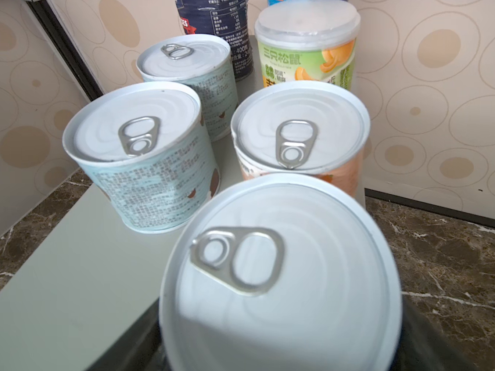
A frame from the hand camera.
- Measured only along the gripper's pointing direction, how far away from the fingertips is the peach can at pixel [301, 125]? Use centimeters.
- 6.3 cm
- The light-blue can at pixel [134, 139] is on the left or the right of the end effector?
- left
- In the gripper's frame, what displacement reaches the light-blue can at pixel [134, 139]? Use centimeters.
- 7.9 cm left / 3.4 cm up / 6.4 cm forward
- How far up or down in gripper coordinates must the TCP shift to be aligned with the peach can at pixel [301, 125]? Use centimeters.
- 4.2 cm up
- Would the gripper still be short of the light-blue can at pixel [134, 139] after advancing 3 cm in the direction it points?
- yep
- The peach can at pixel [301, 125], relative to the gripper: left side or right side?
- right
